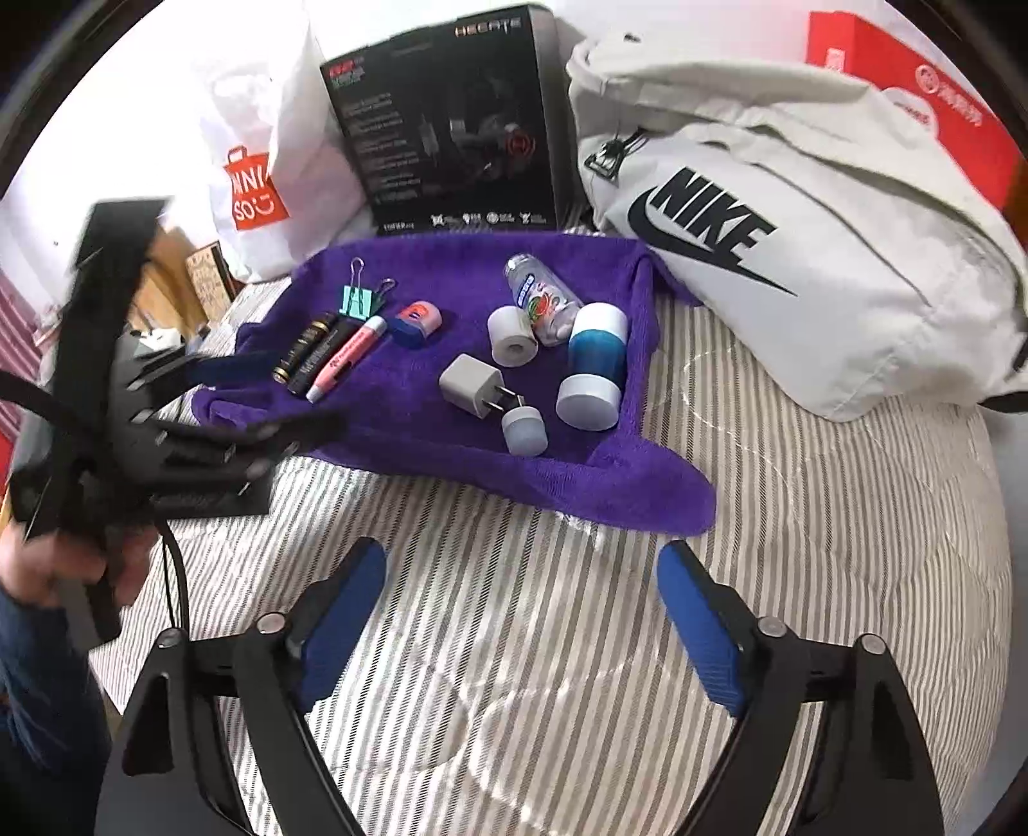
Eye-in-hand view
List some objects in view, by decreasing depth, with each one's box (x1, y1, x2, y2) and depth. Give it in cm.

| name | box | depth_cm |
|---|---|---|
| pink marker | [306, 316, 387, 404] | 28.9 |
| black marker | [287, 316, 364, 397] | 27.8 |
| purple towel | [193, 233, 714, 535] | 25.4 |
| white tape roll | [488, 305, 538, 368] | 24.7 |
| clear plastic bottle | [505, 253, 583, 347] | 24.6 |
| white power adapter | [439, 354, 548, 457] | 22.8 |
| small white-capped container | [501, 406, 548, 457] | 21.4 |

